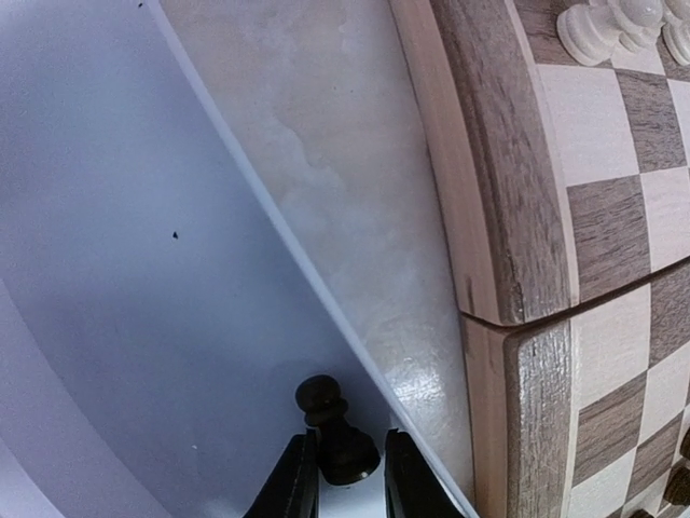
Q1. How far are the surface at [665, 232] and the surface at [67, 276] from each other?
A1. Around 6.6 inches.

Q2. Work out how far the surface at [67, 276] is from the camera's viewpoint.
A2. Around 3.3 inches.

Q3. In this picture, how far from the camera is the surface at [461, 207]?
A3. Around 3.3 inches.

